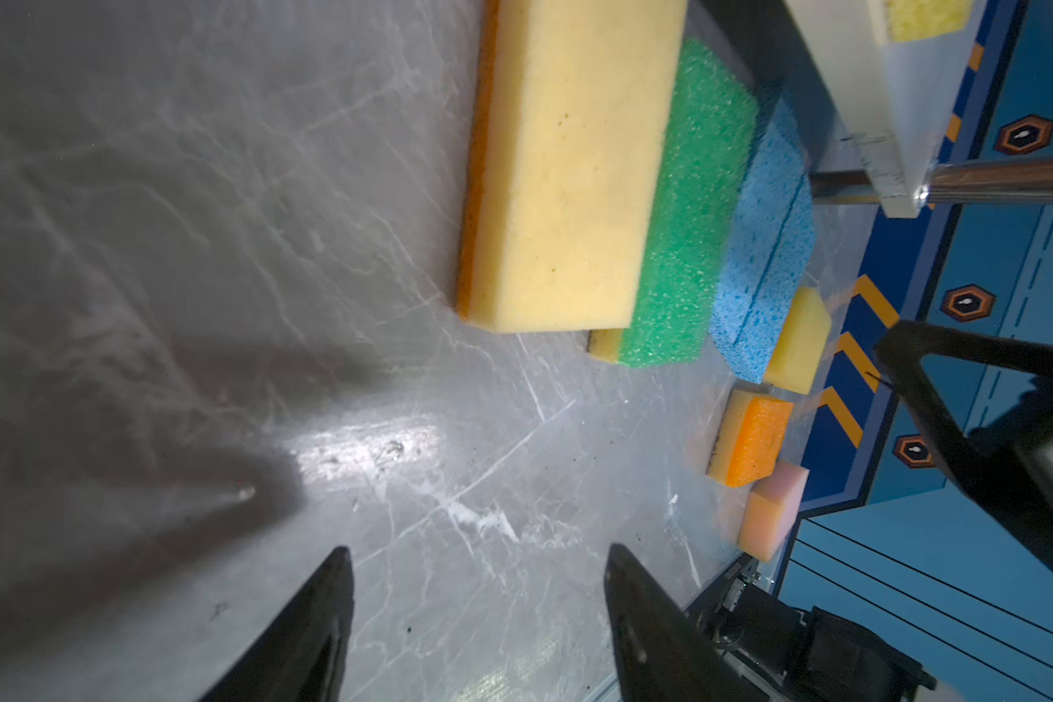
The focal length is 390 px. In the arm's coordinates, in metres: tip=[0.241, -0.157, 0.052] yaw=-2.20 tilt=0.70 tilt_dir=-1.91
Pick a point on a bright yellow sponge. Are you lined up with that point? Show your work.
Bright yellow sponge: pixel (910, 23)
Going straight down, the gripper lands at: (394, 486)
Error right in the image ≈ 0.143 m
Error up in the image ≈ 0.130 m
Image right, in the arm's axes = (cos(yaw), sin(yaw)) = (cos(-2.20), sin(-2.20)) = (-0.589, -0.808)
Image up, in the arm's axes = (-sin(yaw), cos(yaw)) = (0.808, -0.589)
Move = error right × image right + error up × image up = 0.143 × (-0.589, -0.808) + 0.130 × (0.808, -0.589) = (0.021, -0.192) m
New position = tip + move = (0.241, -0.157) + (0.021, -0.192) = (0.262, -0.349) m
Length of the move = √(0.021² + (-0.192)²) = 0.193 m
Lined up (within 0.02 m)? 0.193 ≥ 0.02, so no
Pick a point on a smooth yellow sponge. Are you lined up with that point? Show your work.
Smooth yellow sponge: pixel (797, 357)
Going straight down, the gripper lands at: (394, 486)
Error right in the image ≈ 0.347 m
Error up in the image ≈ -0.022 m, after correcting for the viewing angle (in raw pixels, the point is above the landing spot)
Image right, in the arm's axes = (cos(yaw), sin(yaw)) = (cos(-2.20), sin(-2.20)) = (-0.589, -0.808)
Image up, in the arm's axes = (-sin(yaw), cos(yaw)) = (0.808, -0.589)
Move = error right × image right + error up × image up = 0.347 × (-0.589, -0.808) + (-0.022) × (0.808, -0.589) = (-0.222, -0.267) m
New position = tip + move = (0.241, -0.157) + (-0.222, -0.267) = (0.019, -0.424) m
Length of the move = √((-0.222)² + (-0.267)²) = 0.347 m
Lined up (within 0.02 m)? 0.347 ≥ 0.02, so no
